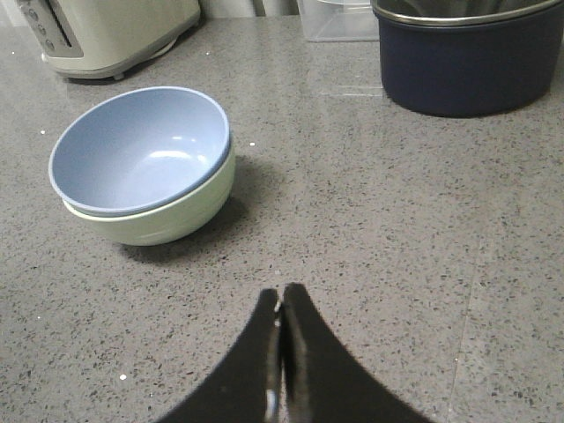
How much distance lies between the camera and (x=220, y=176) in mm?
312

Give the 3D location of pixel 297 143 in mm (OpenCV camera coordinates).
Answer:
(18, -56, 417)

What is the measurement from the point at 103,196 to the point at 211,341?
0.513 feet

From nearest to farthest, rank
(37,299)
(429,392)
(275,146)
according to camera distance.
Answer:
(429,392) < (37,299) < (275,146)

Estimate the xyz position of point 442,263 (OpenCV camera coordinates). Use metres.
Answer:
(0.105, 0.039, 0.279)

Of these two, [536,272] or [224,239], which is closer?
[536,272]

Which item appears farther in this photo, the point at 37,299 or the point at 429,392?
the point at 37,299

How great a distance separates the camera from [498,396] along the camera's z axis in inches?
8.40

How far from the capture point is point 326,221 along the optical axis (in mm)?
328

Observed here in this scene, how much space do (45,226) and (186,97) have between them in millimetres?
177

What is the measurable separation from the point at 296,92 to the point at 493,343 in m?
0.34

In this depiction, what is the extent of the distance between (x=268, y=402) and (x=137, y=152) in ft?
1.15

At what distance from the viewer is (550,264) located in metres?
0.26

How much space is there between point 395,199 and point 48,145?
412 millimetres

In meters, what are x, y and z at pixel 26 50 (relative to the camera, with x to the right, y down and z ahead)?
(-0.490, -0.293, 0.851)

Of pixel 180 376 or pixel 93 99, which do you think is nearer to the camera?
pixel 180 376

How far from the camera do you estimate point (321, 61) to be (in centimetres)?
54.6

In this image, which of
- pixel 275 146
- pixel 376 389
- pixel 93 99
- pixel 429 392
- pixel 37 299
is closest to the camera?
pixel 376 389

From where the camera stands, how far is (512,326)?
0.781ft

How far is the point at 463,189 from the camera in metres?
0.33

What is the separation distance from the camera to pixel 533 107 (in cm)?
38.4

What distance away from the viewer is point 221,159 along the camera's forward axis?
309mm

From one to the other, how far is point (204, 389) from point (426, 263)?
9.35 inches
